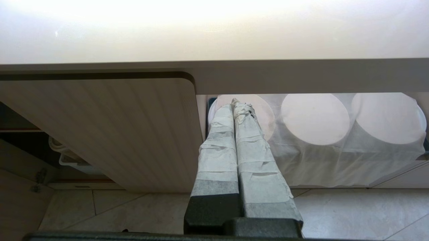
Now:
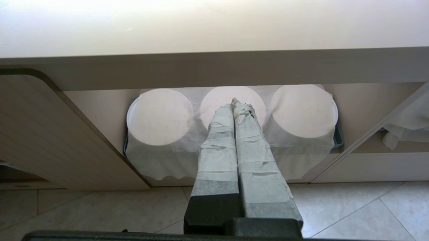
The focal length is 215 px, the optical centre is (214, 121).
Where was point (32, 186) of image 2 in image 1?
[90, 187]
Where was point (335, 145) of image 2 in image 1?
[425, 152]
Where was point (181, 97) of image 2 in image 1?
[259, 100]
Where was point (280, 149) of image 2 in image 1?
[366, 155]
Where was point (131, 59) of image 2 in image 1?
[304, 64]
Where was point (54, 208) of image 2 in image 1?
[111, 209]
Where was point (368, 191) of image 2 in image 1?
out of view
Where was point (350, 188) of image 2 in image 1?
[411, 195]
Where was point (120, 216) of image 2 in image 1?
[179, 219]
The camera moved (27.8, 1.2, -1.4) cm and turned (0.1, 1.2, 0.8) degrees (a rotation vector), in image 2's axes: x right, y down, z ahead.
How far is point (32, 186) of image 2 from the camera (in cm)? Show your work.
Same point in image 1: (90, 187)
Lens distortion: small
With the camera's turn undone = (90, 187) rotated by (-0.1, -1.2, -0.8) degrees = (85, 190)
Shift in x = 85 − 32 = 53 px
Pixels from centre = 85 − 214 = -129 px
Depth = (focal length × move right − pixels from centre × move ahead) / shift = (215 × 27.8 − (-129) × (-1.4)) / 53 = (5977 − 180.6) / 53 = 5796.4 / 53 = 109.4 cm
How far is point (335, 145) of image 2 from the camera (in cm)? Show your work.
Same point in image 1: (425, 152)
Lens distortion: too large to triangulate
Estimated depth ≈ 73.9 cm
